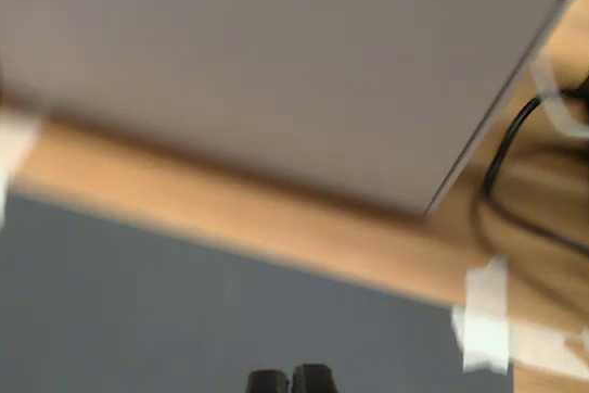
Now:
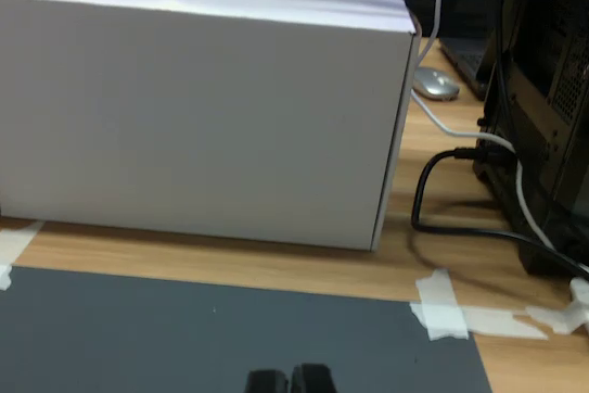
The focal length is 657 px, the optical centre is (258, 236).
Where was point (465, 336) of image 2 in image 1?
[504, 368]
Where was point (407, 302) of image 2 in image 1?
[449, 308]
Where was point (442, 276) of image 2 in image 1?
[498, 268]
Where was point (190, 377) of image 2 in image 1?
[186, 383]
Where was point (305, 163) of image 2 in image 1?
[368, 121]
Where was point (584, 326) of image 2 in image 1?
out of view
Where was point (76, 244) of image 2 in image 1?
[84, 159]
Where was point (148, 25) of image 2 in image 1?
out of view
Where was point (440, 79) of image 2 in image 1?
out of view
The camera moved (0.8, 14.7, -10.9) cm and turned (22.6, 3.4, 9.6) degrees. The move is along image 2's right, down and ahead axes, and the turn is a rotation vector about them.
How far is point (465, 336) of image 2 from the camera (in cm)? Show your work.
Same point in image 1: (504, 368)
Lens distortion: small
Without the rotation = (504, 368) rotated by (-22.6, -3.4, -9.6) degrees = (541, 619)
Shift in y = 619 - 336 = 283 px
Pixels from centre = 619 - 236 = 383 px
Depth = (focal length × move down - pixels from centre × move ahead) / shift = (657 × 14.7 - 383 × (-10.9)) / 283 = (9657.9 - (-4174.7)) / 283 = 13832.6 / 283 = 48.9 cm
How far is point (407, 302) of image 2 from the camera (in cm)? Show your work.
Same point in image 1: (449, 308)
Lens distortion: small
Without the rotation = (449, 308) rotated by (-22.6, -3.4, -9.6) degrees = (461, 557)
Shift in y = 557 - 302 = 255 px
Pixels from centre = 557 - 236 = 321 px
Depth = (focal length × move down - pixels from centre × move ahead) / shift = (657 × 14.7 - 321 × (-10.9)) / 255 = (9657.9 - (-3498.9)) / 255 = 13156.8 / 255 = 51.6 cm
